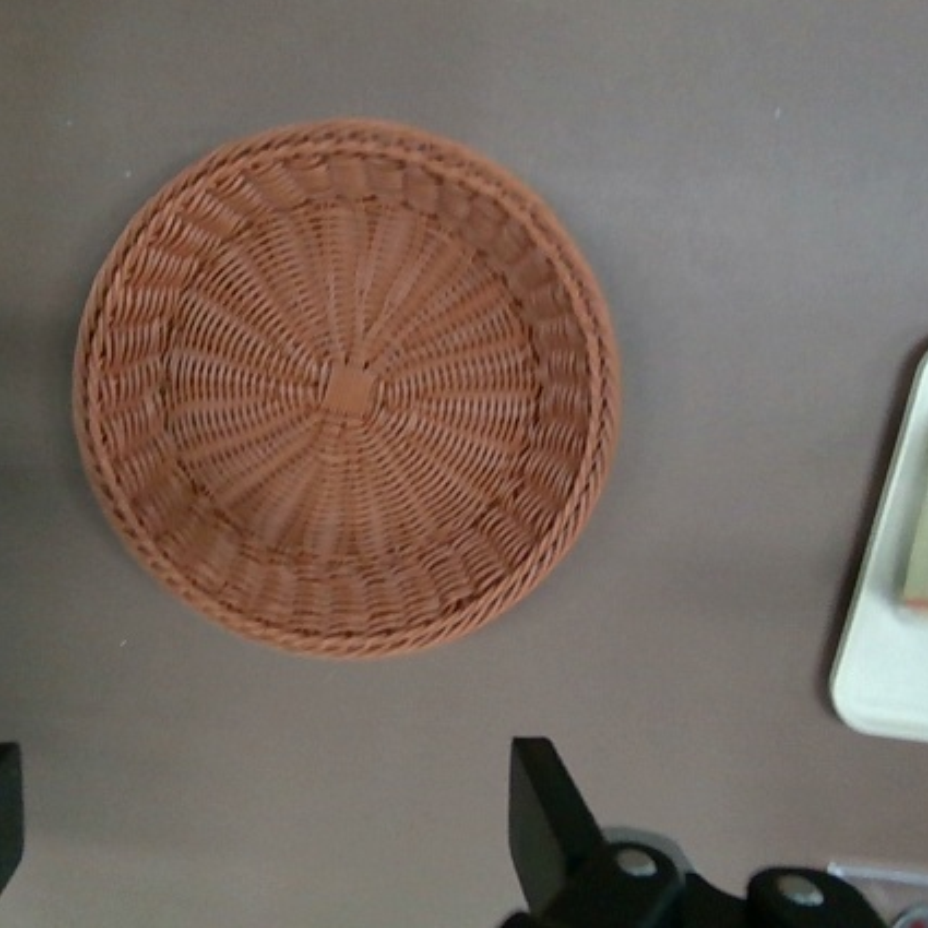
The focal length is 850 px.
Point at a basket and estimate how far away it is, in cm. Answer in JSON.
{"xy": [350, 361], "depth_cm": 49.1}
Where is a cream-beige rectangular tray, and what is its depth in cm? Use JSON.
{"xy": [918, 675], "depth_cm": 54.3}
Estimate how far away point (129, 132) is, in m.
0.480
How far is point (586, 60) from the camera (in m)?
0.474
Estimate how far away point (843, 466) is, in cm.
52.1
